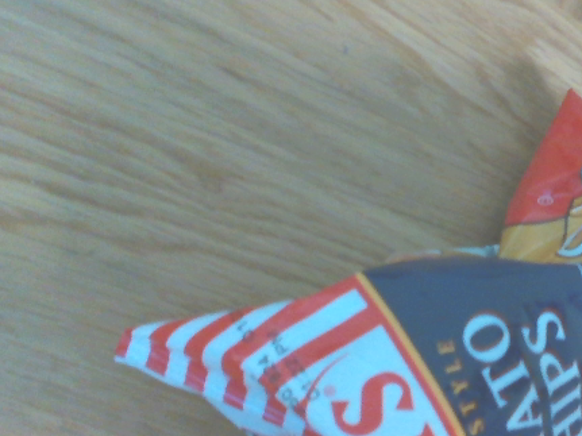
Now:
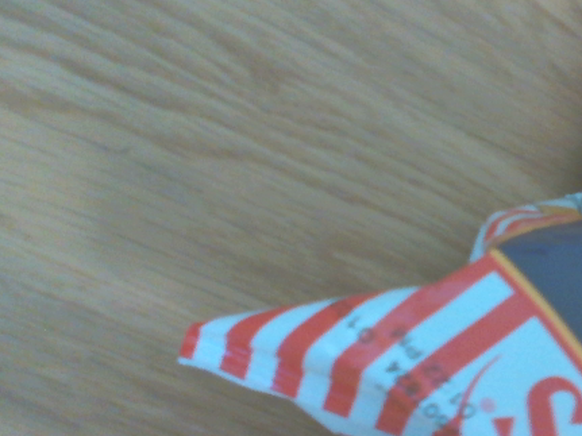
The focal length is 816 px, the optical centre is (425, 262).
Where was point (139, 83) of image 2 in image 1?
[103, 195]
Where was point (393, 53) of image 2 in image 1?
[323, 148]
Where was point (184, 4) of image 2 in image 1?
[140, 127]
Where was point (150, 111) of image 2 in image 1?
[112, 217]
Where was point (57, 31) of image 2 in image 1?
[34, 160]
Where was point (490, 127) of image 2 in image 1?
[413, 203]
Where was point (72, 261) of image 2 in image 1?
[49, 345]
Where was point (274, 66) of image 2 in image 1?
[218, 170]
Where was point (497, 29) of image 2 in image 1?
[418, 118]
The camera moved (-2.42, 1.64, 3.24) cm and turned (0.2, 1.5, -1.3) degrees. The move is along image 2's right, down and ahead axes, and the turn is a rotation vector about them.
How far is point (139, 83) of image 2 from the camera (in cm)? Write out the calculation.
Match in image 1: (103, 195)
Lens distortion: small
Corrected for the turn = (103, 195) rotated by (-0.2, -1.5, 1.3) degrees = (80, 190)
Disparity in y = 190 - 83 = 107 px
Pixels from centre = 190 - 262 = -72 px
Depth = (focal length × move down - pixels from centre × move ahead) / disparity = (816 × 1.64 - (-72) × 3.24) / 107 = (1338.24 - (-233.28)) / 107 = 1571.52 / 107 = 14.7 cm
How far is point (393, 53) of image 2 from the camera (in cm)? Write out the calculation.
Match in image 1: (323, 148)
Lens distortion: small
Corrected for the turn = (323, 148) rotated by (-0.2, -1.5, 1.3) degrees = (304, 148)
Disparity in y = 148 - 53 = 95 px
Pixels from centre = 148 - 262 = -114 px
Depth = (focal length × move down - pixels from centre × move ahead) / disparity = (816 × 1.64 - (-114) × 3.24) / 95 = (1338.24 - (-369.36)) / 95 = 1707.6 / 95 = 18.0 cm
